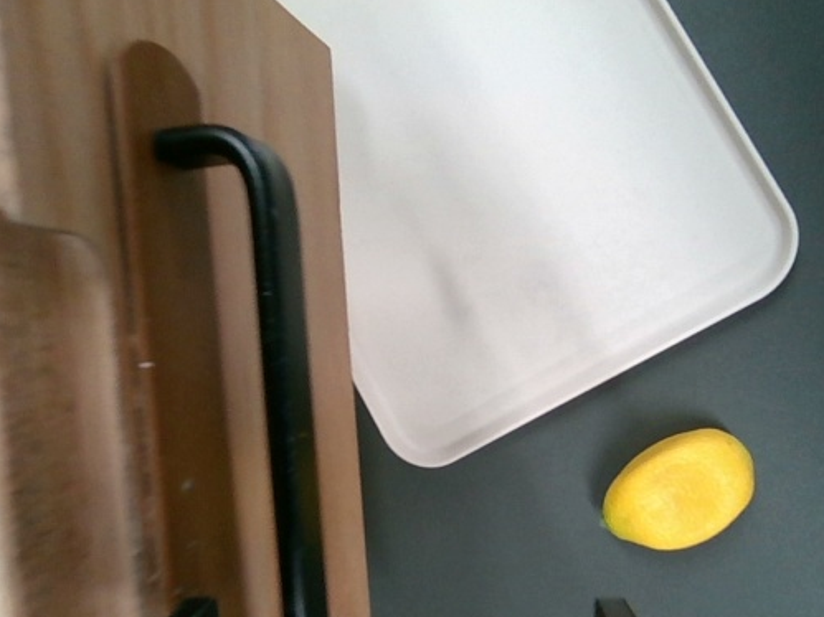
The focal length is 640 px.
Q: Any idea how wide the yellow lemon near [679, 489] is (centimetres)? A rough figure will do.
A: About 6 centimetres
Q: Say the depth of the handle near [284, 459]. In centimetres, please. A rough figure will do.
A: About 16 centimetres
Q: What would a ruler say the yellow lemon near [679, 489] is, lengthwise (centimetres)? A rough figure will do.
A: About 9 centimetres
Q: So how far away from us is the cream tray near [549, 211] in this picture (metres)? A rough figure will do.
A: About 0.38 metres
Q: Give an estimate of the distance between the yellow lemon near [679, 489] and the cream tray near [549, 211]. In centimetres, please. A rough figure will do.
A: About 18 centimetres
